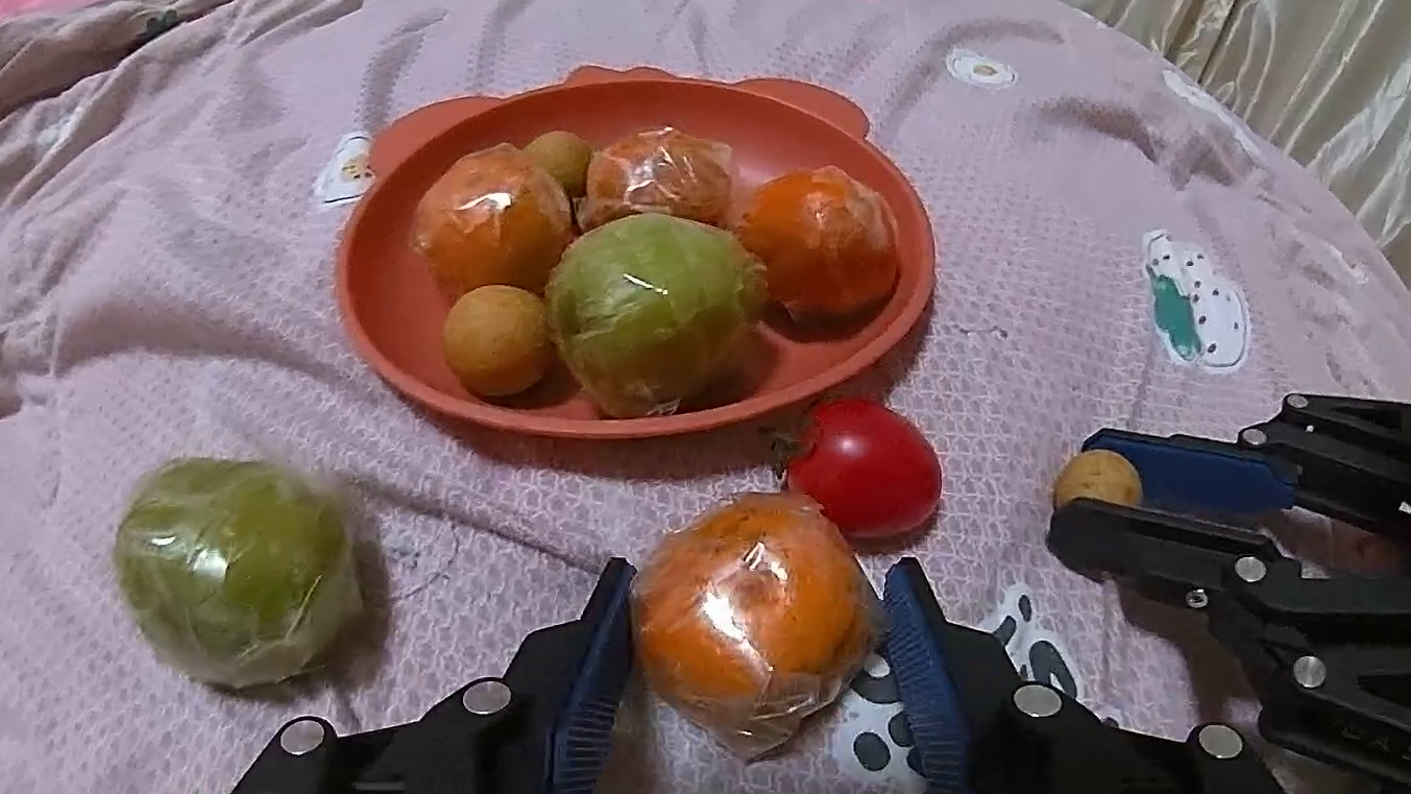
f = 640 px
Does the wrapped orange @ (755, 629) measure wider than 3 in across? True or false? false
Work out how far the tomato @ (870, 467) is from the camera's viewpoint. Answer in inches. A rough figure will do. ~5 in
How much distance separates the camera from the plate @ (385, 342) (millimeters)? ~127 mm
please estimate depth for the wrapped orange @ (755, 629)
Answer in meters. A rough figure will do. ~0.10 m
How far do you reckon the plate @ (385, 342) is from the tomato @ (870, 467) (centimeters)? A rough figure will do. ~11 cm
